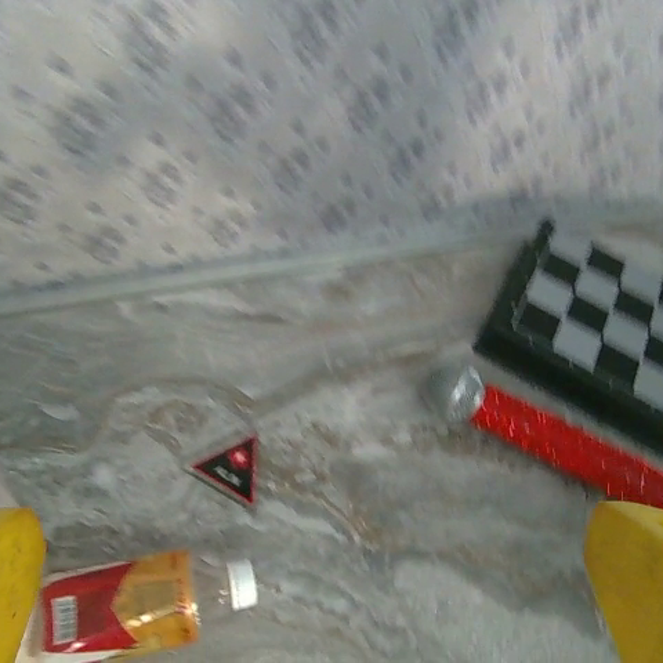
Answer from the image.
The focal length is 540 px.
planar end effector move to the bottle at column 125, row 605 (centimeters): left 11.2, down 21.9
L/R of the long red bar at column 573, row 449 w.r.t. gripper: right
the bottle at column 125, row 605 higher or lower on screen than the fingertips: lower
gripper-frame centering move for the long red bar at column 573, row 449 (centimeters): right 22.2, down 21.3
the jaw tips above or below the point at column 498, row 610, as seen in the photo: above
